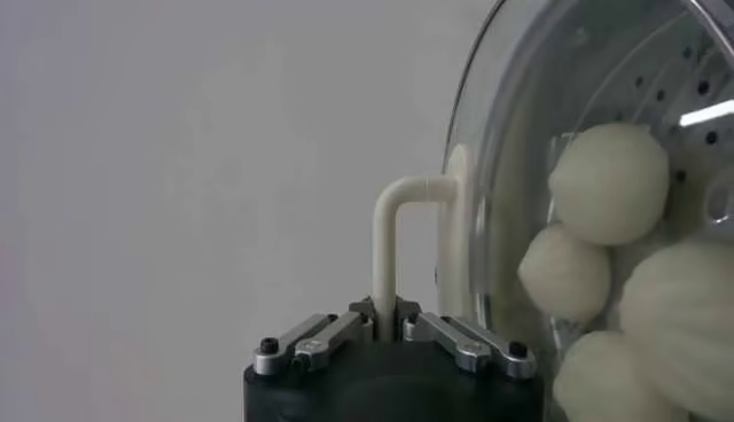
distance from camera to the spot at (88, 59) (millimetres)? 519 millimetres
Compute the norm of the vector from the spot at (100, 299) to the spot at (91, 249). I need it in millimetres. 71 millimetres
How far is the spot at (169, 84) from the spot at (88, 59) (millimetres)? 116 millimetres
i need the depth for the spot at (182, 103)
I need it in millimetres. 523 millimetres
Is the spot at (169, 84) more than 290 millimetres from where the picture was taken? yes
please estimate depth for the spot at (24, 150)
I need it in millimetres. 519 millimetres
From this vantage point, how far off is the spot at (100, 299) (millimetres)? 513 millimetres
